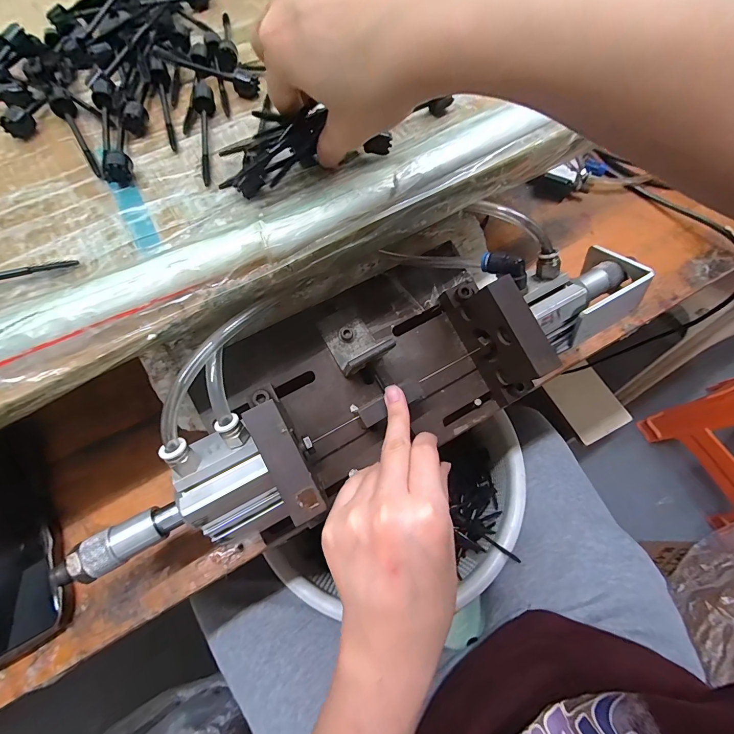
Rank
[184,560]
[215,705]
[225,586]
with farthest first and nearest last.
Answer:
[215,705] > [225,586] > [184,560]

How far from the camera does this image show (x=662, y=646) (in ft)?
1.125

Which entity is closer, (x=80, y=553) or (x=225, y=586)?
(x=80, y=553)

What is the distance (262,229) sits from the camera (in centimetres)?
20.3

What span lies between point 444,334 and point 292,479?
173 mm

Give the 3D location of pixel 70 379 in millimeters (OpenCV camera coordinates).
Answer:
(-156, 6, 189)

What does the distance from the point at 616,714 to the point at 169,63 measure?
516mm

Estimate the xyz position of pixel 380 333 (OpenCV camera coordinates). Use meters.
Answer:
(0.011, -0.028, 0.295)

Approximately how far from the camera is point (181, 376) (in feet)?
0.670

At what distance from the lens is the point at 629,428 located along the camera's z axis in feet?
3.420

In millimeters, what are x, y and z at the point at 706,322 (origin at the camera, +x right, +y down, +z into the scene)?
(751, -99, 797)

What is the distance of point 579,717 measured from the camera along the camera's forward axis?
209mm

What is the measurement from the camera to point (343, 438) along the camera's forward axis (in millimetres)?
280

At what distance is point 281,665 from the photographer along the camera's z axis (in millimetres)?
364

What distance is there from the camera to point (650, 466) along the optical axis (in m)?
0.996

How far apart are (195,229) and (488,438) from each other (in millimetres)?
463

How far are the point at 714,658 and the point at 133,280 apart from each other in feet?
2.644

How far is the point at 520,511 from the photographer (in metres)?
0.450

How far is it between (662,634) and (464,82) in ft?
1.610

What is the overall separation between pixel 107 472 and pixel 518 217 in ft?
1.215

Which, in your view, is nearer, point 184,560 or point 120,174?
point 120,174

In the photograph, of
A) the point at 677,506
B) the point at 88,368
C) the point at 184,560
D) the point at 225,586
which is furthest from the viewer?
the point at 677,506

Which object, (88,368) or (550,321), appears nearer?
(88,368)
